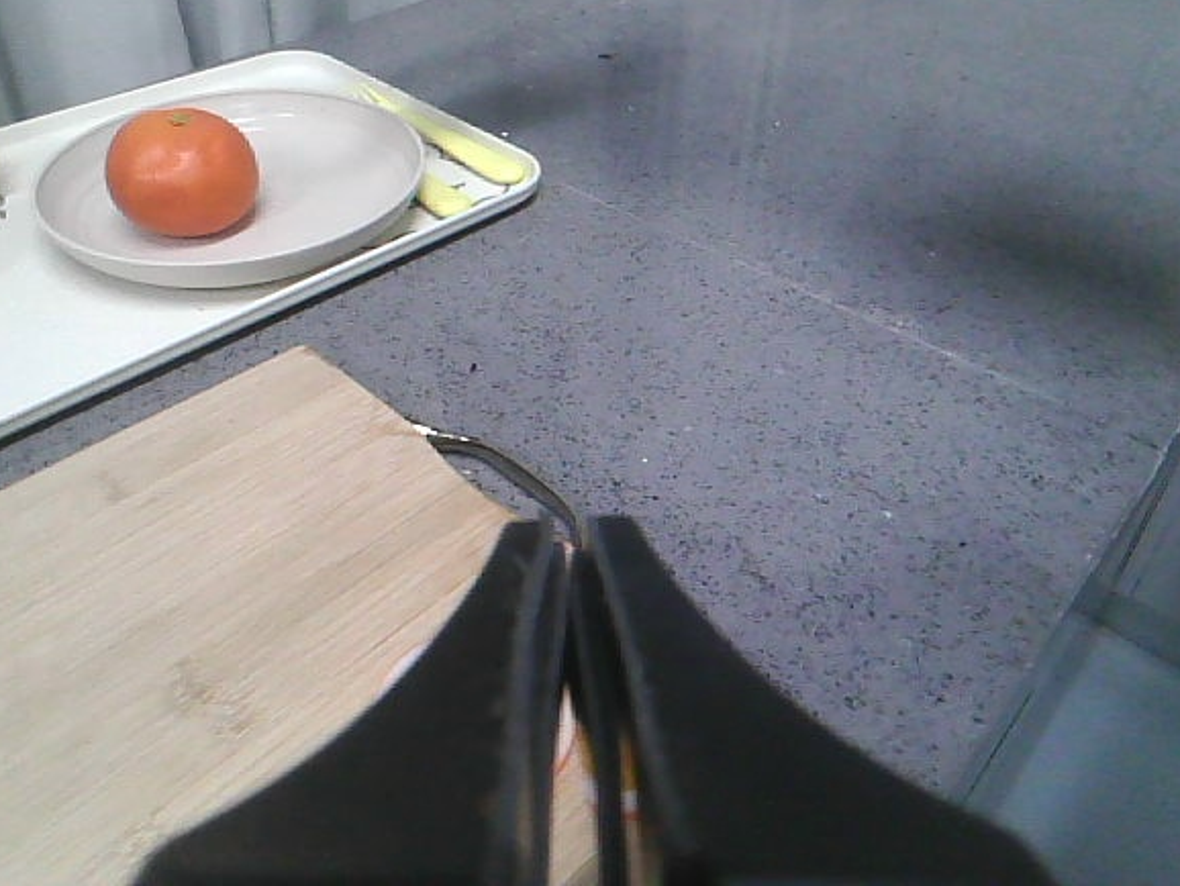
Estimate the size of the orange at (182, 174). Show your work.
Physical size ≈ 6.4 cm
Edges: (182, 109), (182, 235)
Apparent size = 235 - 109 = 126 px
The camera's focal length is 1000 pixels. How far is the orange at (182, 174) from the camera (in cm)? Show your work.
Distance from the camera = focal length × physical size / apparent size = 1000 × 6.4 / 126 = 50.8 cm
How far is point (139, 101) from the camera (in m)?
0.647
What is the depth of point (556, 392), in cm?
43.2
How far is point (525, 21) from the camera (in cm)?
80.2
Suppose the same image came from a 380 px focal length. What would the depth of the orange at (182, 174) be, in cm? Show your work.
Distance from the camera = focal length × physical size / apparent size = 380 × 6.4 / 126 = 19.3 cm
